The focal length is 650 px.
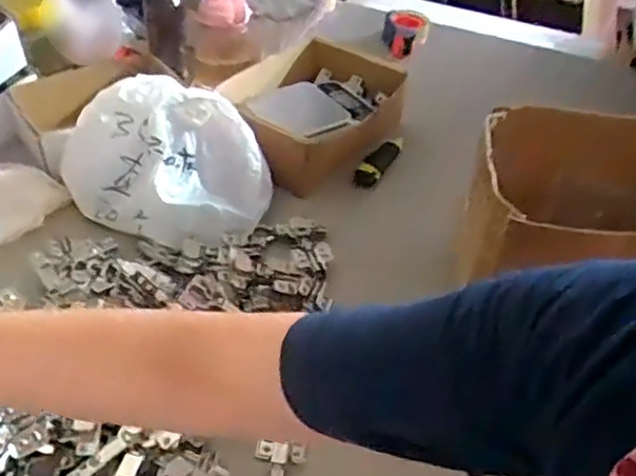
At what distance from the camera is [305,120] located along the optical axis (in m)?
1.14

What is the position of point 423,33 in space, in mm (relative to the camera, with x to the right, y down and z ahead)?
(242, -468, 1487)

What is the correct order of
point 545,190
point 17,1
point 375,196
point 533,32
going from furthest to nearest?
point 533,32 > point 17,1 > point 375,196 > point 545,190

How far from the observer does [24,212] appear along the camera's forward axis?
95.4 centimetres

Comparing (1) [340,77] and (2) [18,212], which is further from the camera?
(1) [340,77]

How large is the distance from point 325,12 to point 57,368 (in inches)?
55.81

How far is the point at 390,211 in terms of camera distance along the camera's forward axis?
109.3cm

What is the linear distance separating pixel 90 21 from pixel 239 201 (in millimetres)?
685

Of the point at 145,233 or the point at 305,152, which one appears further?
the point at 305,152

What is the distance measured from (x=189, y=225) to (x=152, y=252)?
62mm

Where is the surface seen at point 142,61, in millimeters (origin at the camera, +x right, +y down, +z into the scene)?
(-343, -345, 1272)

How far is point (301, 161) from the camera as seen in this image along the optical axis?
1.01 metres

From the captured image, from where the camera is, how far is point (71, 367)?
409 millimetres

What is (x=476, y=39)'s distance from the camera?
5.333ft

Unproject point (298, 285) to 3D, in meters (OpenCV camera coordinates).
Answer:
(-0.025, 0.062, 0.845)

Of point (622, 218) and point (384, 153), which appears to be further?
point (384, 153)

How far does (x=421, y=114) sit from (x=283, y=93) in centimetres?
26.6

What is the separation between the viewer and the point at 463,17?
1643 mm

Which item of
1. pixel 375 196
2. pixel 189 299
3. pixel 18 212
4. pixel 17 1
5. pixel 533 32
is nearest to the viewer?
pixel 189 299

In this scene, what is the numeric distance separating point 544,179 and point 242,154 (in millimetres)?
407

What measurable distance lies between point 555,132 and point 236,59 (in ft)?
2.50

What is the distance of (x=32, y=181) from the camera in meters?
0.97

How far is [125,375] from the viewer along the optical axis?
0.40 m
